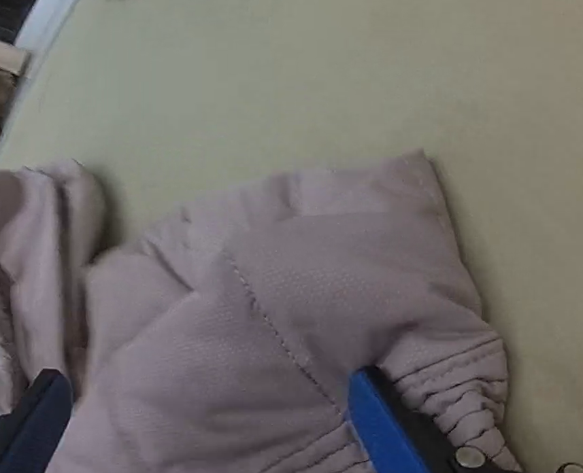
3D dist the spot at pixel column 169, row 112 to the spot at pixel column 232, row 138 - 99 mm
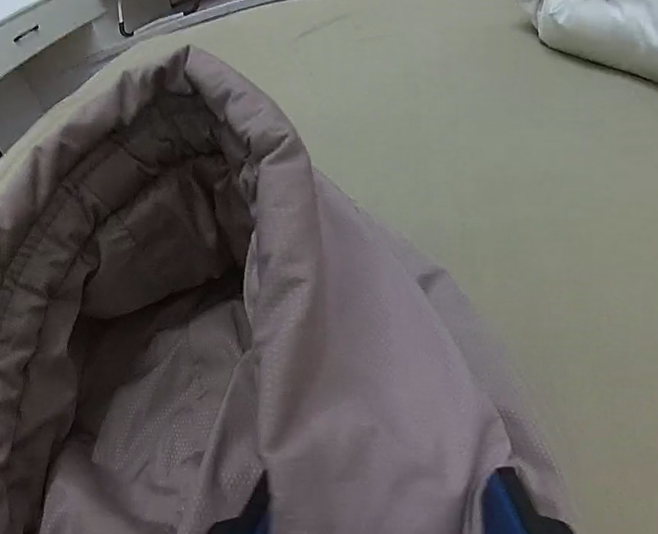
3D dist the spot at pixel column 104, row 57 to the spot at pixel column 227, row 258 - 1893 mm
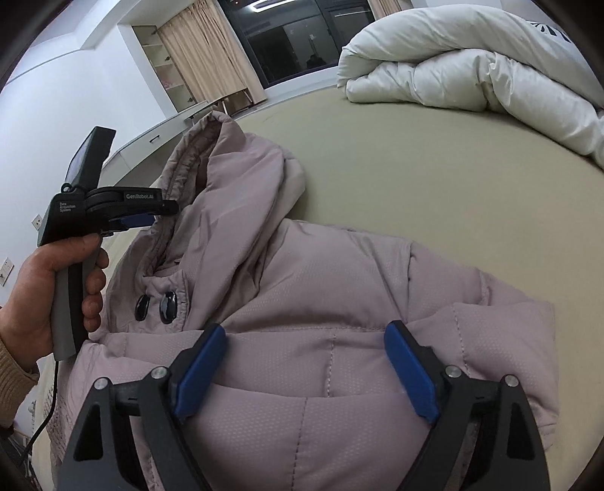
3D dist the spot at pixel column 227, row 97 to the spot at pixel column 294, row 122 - 1981 mm
